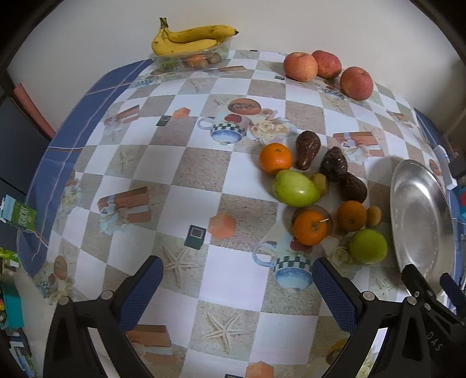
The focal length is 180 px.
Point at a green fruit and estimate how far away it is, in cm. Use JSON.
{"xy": [367, 244], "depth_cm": 14.7}
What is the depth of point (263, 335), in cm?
14.9
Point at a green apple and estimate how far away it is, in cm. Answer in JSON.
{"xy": [291, 188], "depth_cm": 17.0}
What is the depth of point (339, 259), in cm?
17.2
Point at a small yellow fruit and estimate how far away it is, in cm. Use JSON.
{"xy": [319, 180], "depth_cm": 18.5}
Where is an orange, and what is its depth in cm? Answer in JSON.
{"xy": [275, 158], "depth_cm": 18.7}
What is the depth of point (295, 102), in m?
0.251
